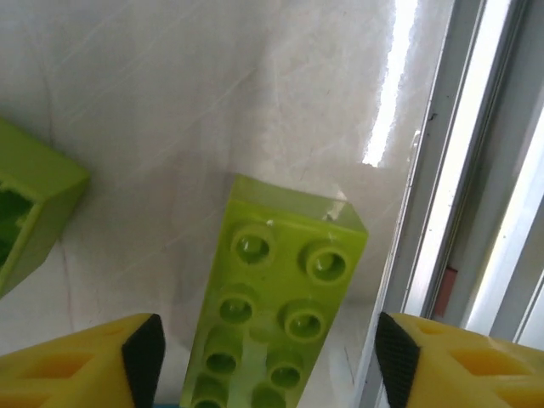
Q1. Suppose I flip the picture like a mirror. Where does the long lime green brick at [276, 314] land relative to the metal rail at [442, 170]: left or right?
A1. right

Q2. With pixel rows counted downward from the top edge, which has the larger row number, the metal rail at [442, 170] or the long lime green brick at [276, 314]?
A2. the long lime green brick

Q3. To narrow the gap between the long lime green brick at [276, 314] and the metal rail at [442, 170] by nudging only the metal rail at [442, 170], which side of the metal rail at [442, 170] do you touch, left or right, in the camera's view?
A3. right

Q4. Reading the picture as a north-up map, is the metal rail at [442, 170] further south than the long lime green brick at [276, 314]?
A4. no

